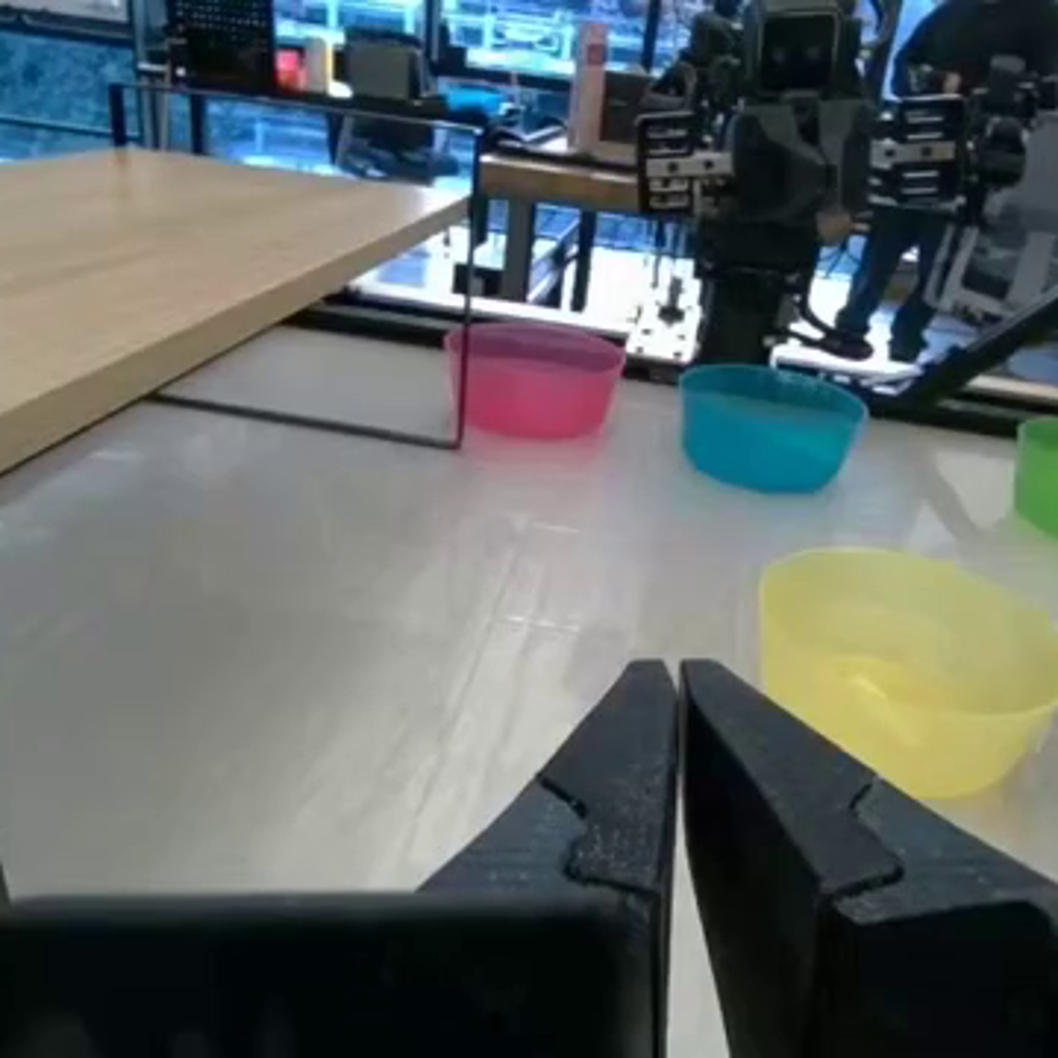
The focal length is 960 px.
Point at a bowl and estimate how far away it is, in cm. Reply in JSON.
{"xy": [915, 662], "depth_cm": 42.9}
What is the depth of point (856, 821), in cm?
6.8
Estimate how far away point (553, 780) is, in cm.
7.5
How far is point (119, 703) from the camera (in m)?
0.353
